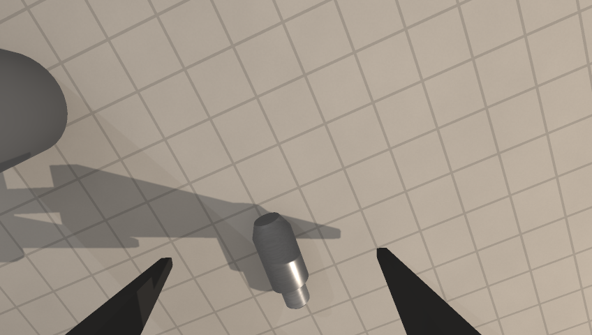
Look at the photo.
Where along the depth axis is the plug at (281, 259), counting from the camera in centimeters? Leave out the unit.
=> 14.6
Where along the depth axis is the spot at pixel (49, 222), counting from the camera in centimeters? Leave out the unit.
=> 16.0
Where along the depth axis is the spot at pixel (477, 102), counting from the camera in centimeters? Leave out the unit.
=> 14.8
Where along the depth axis is the spot at pixel (459, 109), counting from the camera in centimeters? Leave out the unit.
=> 14.9
